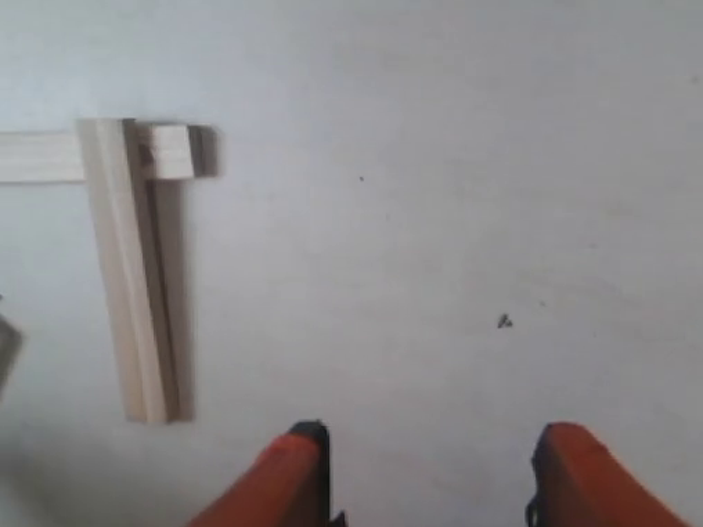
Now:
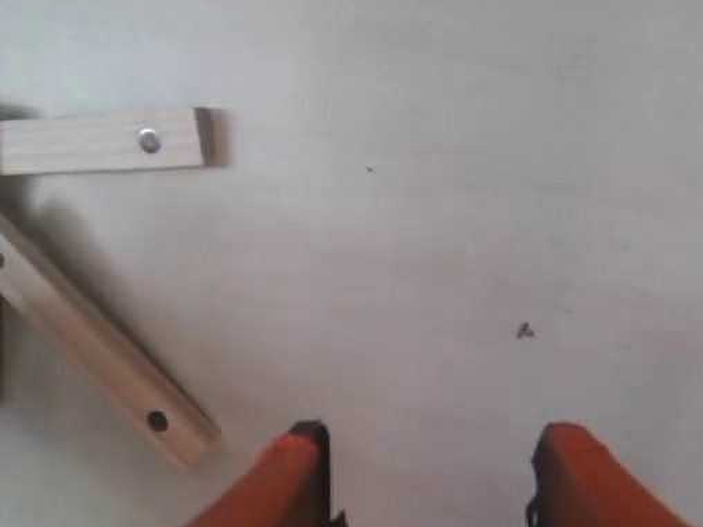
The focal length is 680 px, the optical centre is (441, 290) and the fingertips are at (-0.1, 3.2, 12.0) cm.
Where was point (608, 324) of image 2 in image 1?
[580, 315]
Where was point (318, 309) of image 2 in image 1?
[309, 306]
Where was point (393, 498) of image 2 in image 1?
[385, 483]
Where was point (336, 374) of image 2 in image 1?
[325, 367]
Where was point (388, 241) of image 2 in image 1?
[375, 244]
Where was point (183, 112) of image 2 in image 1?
[176, 130]
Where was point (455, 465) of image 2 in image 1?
[444, 450]
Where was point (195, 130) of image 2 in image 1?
[188, 146]
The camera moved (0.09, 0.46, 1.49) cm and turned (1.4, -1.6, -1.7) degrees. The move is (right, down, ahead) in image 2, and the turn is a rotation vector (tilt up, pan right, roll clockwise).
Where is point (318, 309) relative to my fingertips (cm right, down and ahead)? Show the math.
Match in image 1: (309, 306)
Lens distortion: small, but the shift is too small to rely on once the turn is undone
Estimated depth ~ 21.5 cm
Right of the camera = (x - centre x) * depth / focal length = (318 - 441) * 21.5 / 680 = -3.9 cm
Down from the camera = (y - centre y) * depth / focal length = (309 - 290) * 21.5 / 680 = 0.6 cm
Offset = (right, down, depth) - fingertips = (-3.9, 0.6, 21.5) - (-0.1, 3.2, 12.0) = (-3.8, -2.6, 9.5) cm
Between the fingers? no
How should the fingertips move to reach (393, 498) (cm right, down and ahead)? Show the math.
Match in image 1: (385, 483)
Lens distortion: small
With the camera's turn undone = (385, 483) rotated by (-1.4, 1.6, 1.7) degrees = (398, 499)
Disparity in x = 398 - 393 = 5 px, too small to triangulate
Estimated depth ~ 21.9 cm
Right of the camera = (x - centre x) * depth / focal length = (393 - 441) * 21.9 / 680 = -1.5 cm
Down from the camera = (y - centre y) * depth / focal length = (498 - 290) * 21.9 / 680 = 6.7 cm
Offset = (right, down, depth) - fingertips = (-1.5, 6.7, 21.9) - (-0.1, 3.2, 12.0) = (-1.4, 3.5, 9.9) cm
Between the fingers? no
